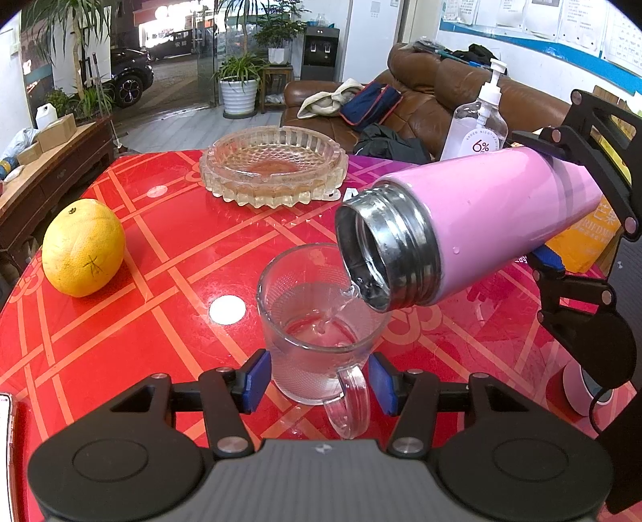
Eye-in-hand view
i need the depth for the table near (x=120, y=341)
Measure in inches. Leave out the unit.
8.3
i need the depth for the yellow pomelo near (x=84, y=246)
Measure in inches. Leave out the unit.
7.6
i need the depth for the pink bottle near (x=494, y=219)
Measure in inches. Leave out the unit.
4.8
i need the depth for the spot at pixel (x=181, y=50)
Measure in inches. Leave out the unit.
91.6
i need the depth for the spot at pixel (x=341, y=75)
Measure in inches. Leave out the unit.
95.5
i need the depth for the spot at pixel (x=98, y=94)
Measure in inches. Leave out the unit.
56.0
